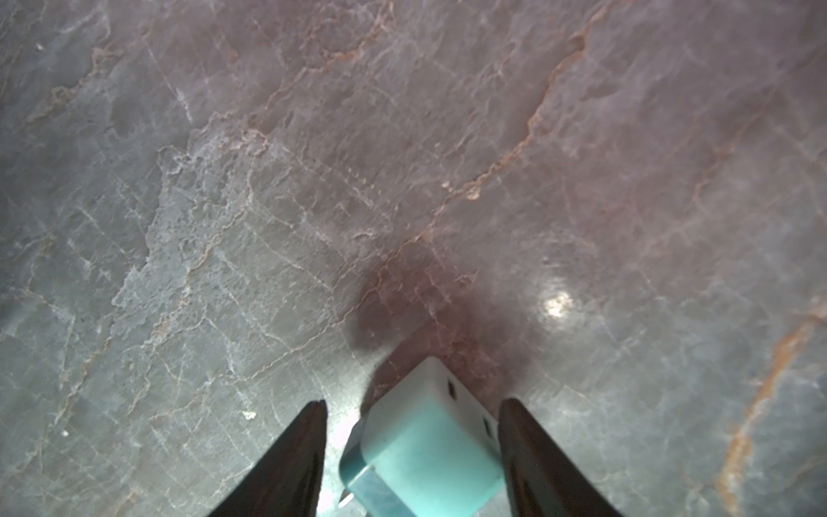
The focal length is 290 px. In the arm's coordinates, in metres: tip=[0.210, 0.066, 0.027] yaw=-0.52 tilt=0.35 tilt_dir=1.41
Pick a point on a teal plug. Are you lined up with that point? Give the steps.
Teal plug: at (425, 451)
Where the gripper would land: (410, 419)
Offset right in the picture ≈ 0.005 m
Offset up in the picture ≈ -0.003 m
Picture right, in the arm's axes = (cos(yaw), sin(yaw)) = (cos(-0.52), sin(-0.52)) = (0.868, -0.497)
Picture up, in the arm's axes = (-sin(yaw), cos(yaw)) = (0.497, 0.868)
Move = offset right · picture right + offset up · picture up = 0.005 · (0.868, -0.497) + (-0.003) · (0.497, 0.868) = (0.003, -0.005) m
Target = tip + move = (0.210, 0.066) + (0.003, -0.005) = (0.213, 0.061) m
Length of the move = √(0.003² + (-0.005)²) = 0.006 m
Lined up (within 0.02 m)? 0.006 < 0.02, so yes
